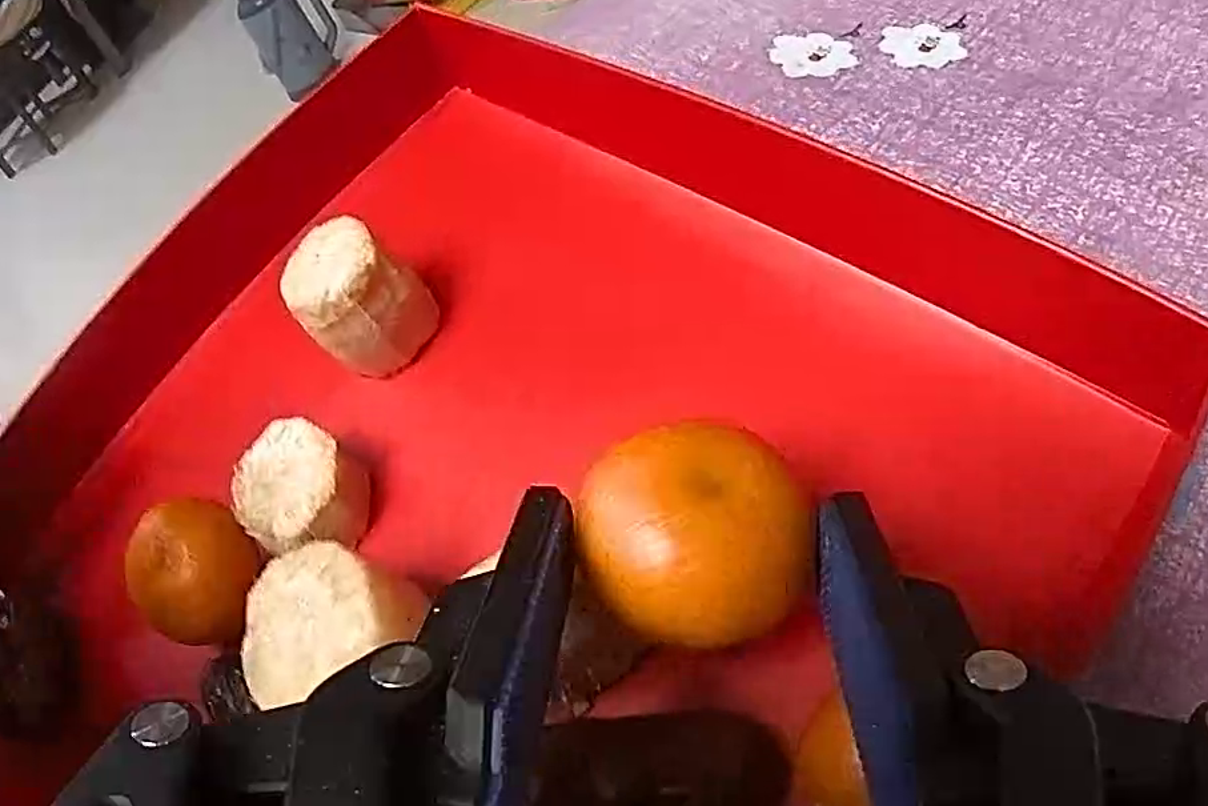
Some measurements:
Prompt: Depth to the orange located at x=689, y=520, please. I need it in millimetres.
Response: 108 mm

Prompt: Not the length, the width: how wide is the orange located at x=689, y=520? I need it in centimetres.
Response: 3.4 cm

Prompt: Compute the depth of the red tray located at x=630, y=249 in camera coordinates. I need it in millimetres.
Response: 197 mm

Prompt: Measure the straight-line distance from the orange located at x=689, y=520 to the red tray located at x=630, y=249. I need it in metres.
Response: 0.099 m

